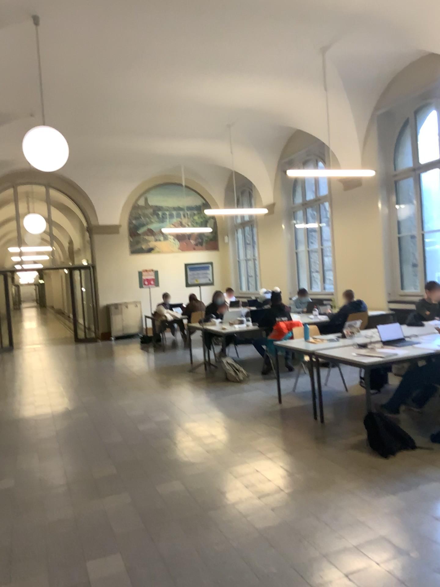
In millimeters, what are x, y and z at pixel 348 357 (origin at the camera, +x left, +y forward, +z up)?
(-1174, 4406, -641)

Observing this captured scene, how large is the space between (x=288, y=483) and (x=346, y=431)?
3.92 feet

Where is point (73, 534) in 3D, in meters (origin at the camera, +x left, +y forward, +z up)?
(0.90, 3.00, -1.53)

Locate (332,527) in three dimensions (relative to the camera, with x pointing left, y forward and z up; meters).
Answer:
(-0.67, 2.88, -1.42)

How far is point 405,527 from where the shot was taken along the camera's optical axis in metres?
2.81

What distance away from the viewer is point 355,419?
4.78 m

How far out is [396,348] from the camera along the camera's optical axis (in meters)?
4.52

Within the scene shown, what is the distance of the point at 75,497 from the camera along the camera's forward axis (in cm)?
350

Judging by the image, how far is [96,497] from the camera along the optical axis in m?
3.48

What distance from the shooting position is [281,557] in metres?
2.62

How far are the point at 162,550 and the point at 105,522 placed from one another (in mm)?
537

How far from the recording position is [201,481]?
11.8 ft

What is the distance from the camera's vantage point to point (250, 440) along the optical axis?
4.37m

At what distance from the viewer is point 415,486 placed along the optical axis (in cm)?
331
